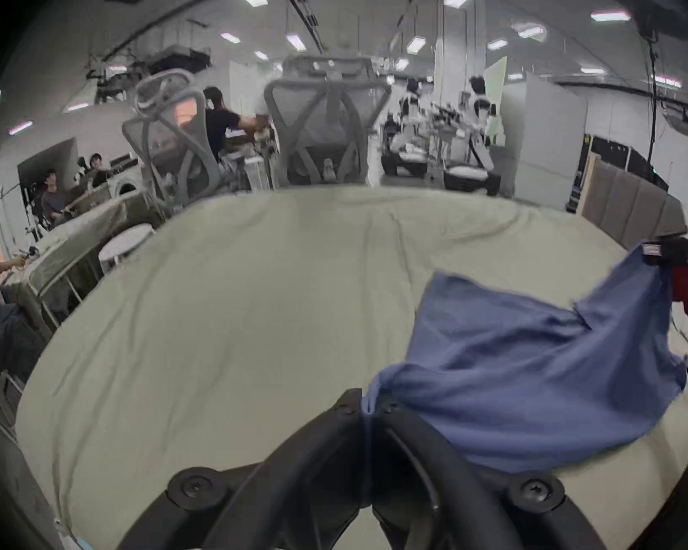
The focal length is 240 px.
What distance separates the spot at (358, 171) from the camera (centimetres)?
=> 113.9
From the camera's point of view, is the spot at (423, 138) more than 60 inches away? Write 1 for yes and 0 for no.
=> 1
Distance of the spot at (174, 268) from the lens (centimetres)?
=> 47.8
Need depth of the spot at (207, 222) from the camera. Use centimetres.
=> 70.3
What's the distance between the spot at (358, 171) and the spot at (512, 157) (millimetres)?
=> 2701
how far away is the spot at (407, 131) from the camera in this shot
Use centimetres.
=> 308.2
